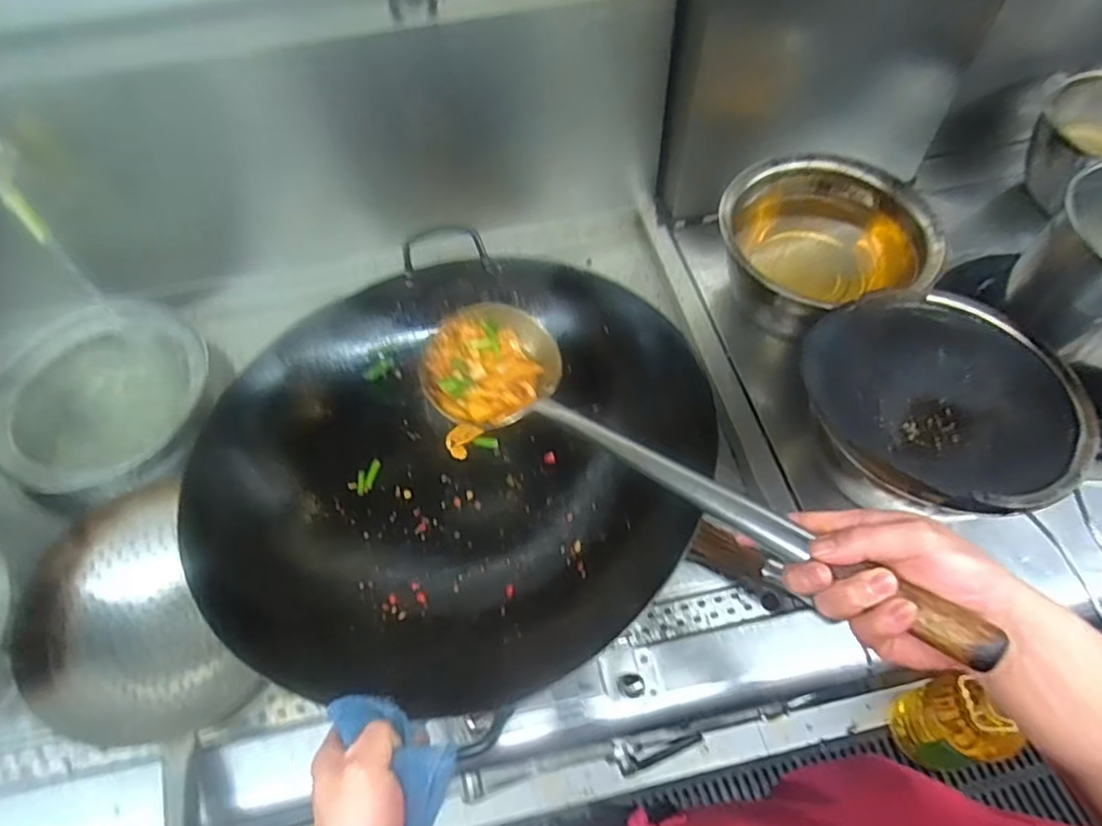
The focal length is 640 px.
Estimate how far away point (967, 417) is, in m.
0.693
